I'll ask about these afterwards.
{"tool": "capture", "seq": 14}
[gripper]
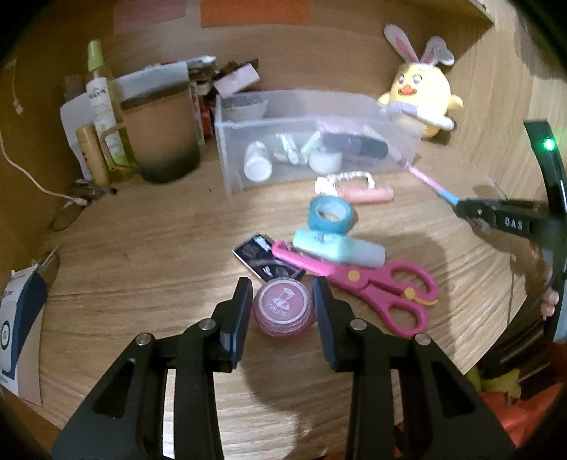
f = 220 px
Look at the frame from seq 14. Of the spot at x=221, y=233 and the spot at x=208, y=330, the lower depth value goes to the spot at x=208, y=330.
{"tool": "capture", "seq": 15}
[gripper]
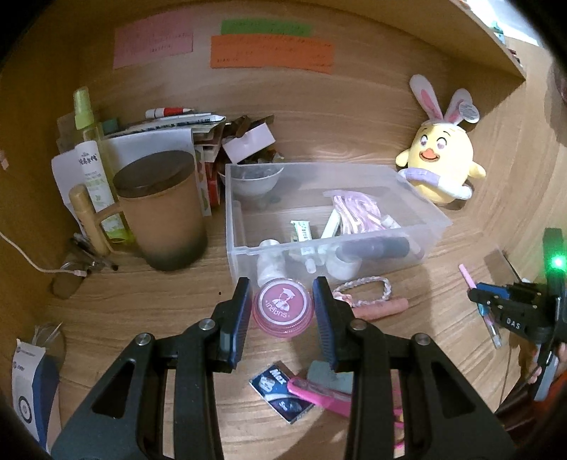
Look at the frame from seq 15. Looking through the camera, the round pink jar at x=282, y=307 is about 11 cm away.
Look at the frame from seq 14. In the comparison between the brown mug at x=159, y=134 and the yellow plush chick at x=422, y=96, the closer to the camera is the brown mug.
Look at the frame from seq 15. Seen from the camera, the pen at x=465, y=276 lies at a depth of 24 cm.
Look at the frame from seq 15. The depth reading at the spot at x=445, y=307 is 20 cm.
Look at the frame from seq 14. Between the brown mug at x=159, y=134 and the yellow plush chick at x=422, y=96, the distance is 46 cm.
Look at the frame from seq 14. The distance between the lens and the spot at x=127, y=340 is 11 cm.
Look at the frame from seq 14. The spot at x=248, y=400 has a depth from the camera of 9 cm.
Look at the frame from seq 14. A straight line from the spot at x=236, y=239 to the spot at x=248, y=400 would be 13 cm long.
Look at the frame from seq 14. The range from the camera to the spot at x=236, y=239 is 18 cm.
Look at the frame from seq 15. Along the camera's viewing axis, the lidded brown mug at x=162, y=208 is 18 cm out.
